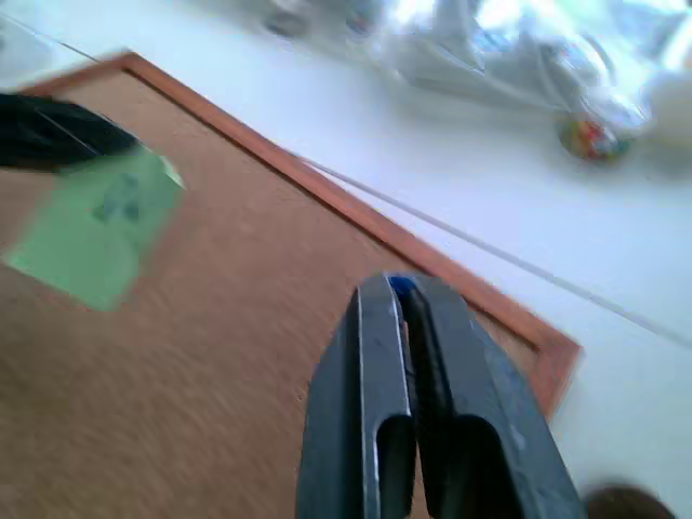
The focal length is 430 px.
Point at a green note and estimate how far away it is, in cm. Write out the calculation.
Pixel: (84, 243)
Endpoints: (58, 288), (137, 147)
Apparent size = √((137 - 58)² + (288 - 147)²) = 162 px
Actual size ≈ 7.1 cm
Depth = focal length · actual size / apparent size = 430 · 7.1 / 162 = 18.8 cm
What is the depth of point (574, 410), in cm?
18.8
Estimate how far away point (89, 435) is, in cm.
17.0
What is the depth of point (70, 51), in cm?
34.0
